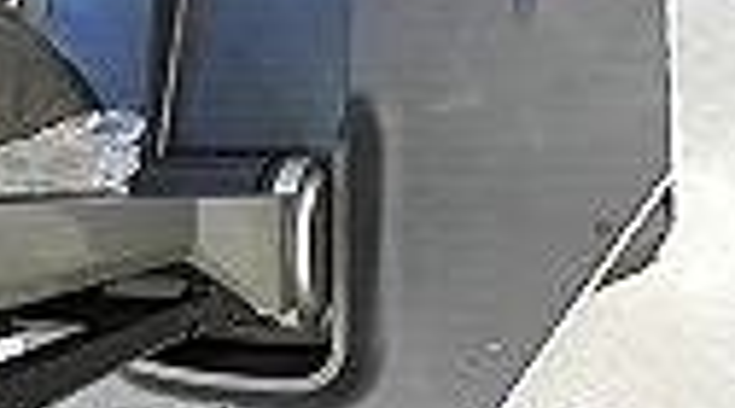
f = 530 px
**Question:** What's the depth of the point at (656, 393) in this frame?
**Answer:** Looks like 63.0 centimetres.

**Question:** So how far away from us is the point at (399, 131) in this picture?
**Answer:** Approximately 40.1 centimetres.

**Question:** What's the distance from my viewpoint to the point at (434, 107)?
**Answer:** Around 39.7 centimetres.

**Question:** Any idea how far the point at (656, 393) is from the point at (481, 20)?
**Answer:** roughly 49.0 centimetres

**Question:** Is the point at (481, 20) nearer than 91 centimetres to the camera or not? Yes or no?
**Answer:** yes

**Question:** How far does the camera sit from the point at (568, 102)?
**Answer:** Looks like 38.0 centimetres.

